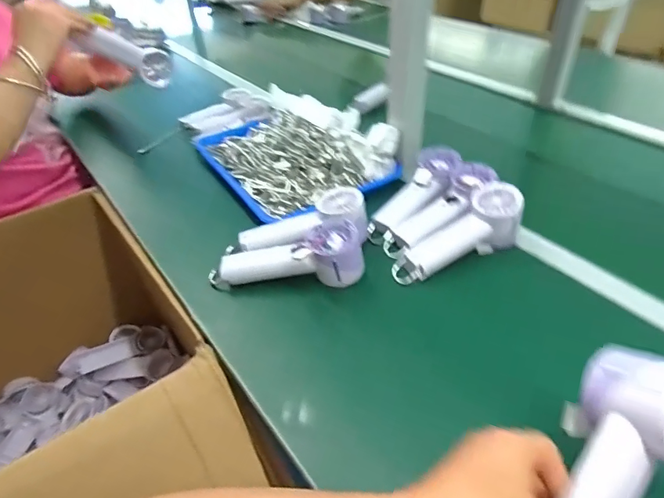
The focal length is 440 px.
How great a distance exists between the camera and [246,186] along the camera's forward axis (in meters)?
0.70

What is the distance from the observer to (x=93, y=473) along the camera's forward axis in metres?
0.49

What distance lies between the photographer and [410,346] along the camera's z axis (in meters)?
0.57

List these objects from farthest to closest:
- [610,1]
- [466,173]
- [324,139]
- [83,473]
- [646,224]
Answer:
[610,1], [646,224], [324,139], [466,173], [83,473]

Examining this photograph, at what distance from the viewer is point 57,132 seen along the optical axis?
939 mm

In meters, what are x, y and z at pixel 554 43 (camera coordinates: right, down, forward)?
(0.453, -0.418, 0.874)

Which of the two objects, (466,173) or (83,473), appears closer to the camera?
(83,473)

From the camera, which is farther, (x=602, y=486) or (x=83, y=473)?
(x=83, y=473)

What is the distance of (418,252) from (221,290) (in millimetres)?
260

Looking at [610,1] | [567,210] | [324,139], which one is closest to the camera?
[324,139]

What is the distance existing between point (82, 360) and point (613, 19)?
189.2cm

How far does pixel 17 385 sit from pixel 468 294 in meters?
0.88

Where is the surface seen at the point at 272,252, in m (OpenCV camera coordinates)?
(-0.075, 0.004, 0.564)

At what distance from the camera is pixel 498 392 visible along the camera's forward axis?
1.746 feet

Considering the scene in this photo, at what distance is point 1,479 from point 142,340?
53.8 cm

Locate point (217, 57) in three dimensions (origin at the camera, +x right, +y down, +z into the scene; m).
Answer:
(-0.660, -1.119, 2.596)

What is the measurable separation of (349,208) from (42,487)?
45.1cm

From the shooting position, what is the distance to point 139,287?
102.5 cm

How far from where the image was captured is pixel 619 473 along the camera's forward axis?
279mm

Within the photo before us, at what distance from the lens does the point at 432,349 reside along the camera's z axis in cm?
56.7

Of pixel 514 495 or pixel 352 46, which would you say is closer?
pixel 514 495

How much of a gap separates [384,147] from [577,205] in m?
0.59

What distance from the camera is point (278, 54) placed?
200.0 centimetres
